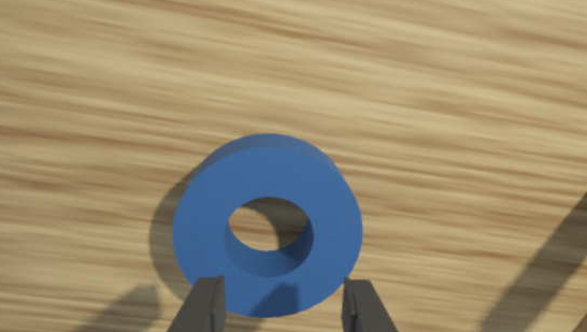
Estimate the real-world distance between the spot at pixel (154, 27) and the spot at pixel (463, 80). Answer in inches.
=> 4.4 inches
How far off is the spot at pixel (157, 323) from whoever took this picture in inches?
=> 6.9 inches
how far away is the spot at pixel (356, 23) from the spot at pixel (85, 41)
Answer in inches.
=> 3.7 inches
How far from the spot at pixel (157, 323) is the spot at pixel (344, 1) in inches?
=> 5.9 inches
